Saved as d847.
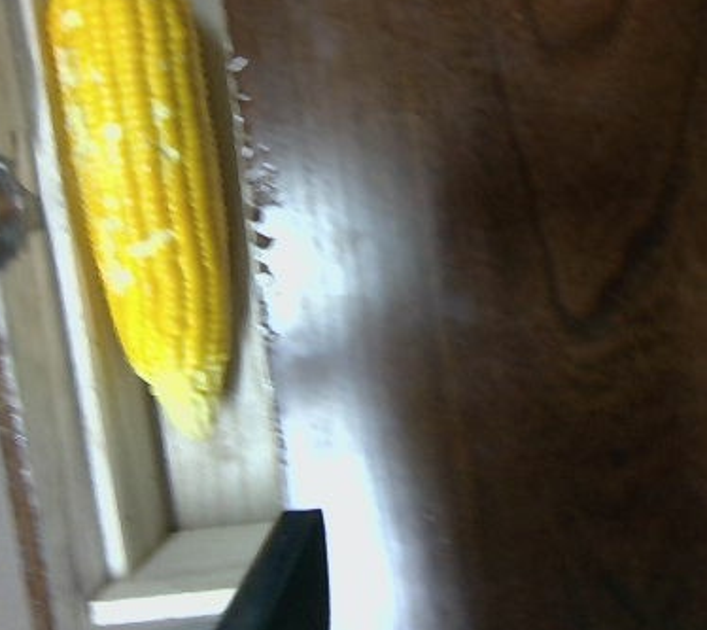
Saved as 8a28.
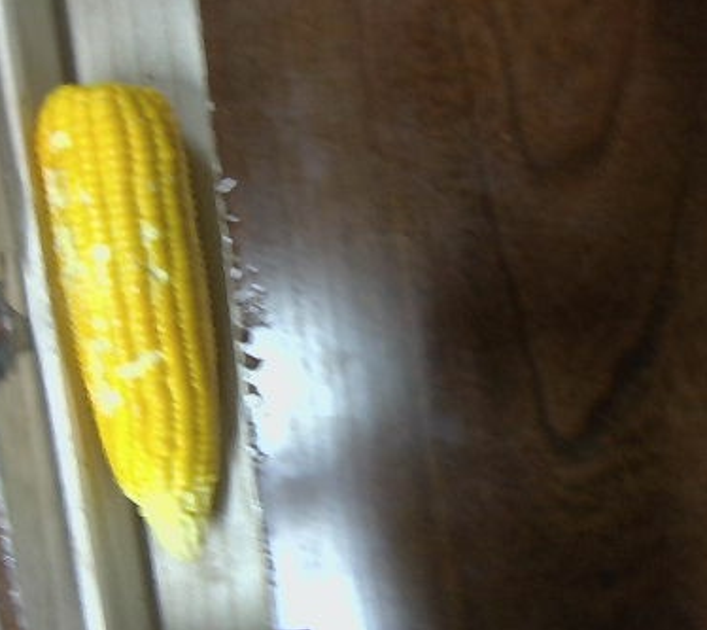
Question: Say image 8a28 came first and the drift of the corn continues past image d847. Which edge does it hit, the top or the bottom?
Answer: the top

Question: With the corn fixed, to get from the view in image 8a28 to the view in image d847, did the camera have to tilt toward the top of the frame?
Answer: no

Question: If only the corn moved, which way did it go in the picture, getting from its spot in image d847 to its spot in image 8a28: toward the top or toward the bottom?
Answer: toward the bottom

